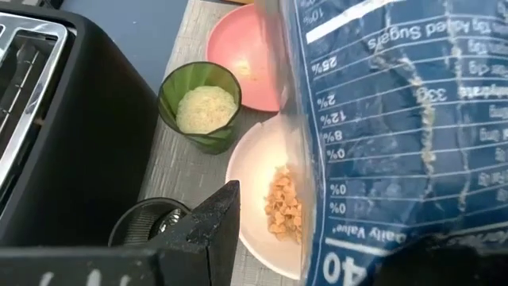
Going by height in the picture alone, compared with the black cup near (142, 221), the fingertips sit higher.
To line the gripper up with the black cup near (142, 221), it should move 13 cm left and 11 cm down.
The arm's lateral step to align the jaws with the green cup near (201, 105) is 8 cm left.
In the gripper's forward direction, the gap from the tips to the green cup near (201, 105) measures 21 cm.
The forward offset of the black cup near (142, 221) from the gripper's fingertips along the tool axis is 12 cm.
